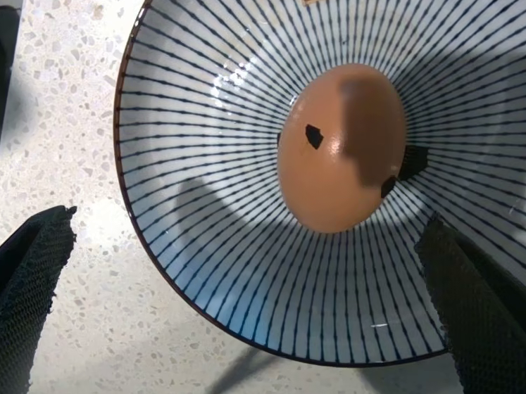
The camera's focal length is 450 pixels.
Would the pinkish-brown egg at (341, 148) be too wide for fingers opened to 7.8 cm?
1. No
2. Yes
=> 1
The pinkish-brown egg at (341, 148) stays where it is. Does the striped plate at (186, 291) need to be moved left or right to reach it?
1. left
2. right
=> 2
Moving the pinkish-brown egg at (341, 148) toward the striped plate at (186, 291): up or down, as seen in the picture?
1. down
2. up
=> 1
